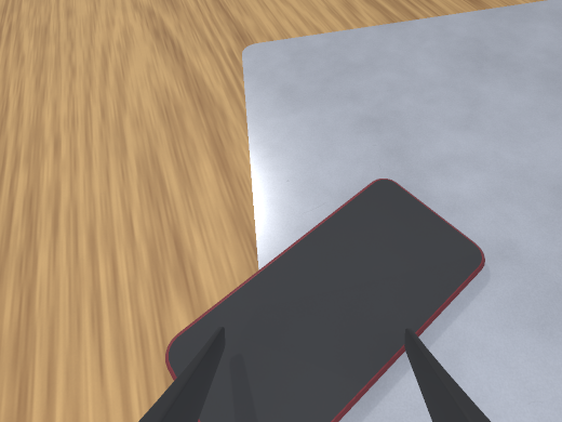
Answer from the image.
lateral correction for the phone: Right: 0.003 m
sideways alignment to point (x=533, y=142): Right: 0.134 m
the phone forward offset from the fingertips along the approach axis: 0.008 m
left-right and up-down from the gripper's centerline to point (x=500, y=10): Right: 0.161 m / up: 0.192 m
